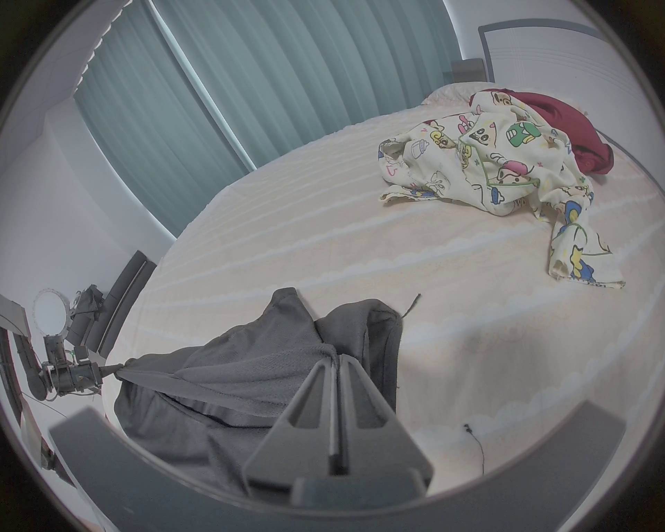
The distance from the camera to the surface at (315,258) is 23.7 cm.
The distance from the surface at (439,237) to the surface at (343,154) is 45.1 cm.
In the real scene, the surface at (316,196) and the surface at (437,301) are separated by 30.8 cm, point to point.
The distance from the camera to the surface at (439,237) comes out to 17.8 cm.
The distance of the surface at (236,114) from the surface at (237,217) is about 116.2 cm.
Seen from the camera, the surface at (236,114) lies at a depth of 98.4 cm.
Relative to the camera, the surface at (237,217) sits at a depth of 51.0 cm.
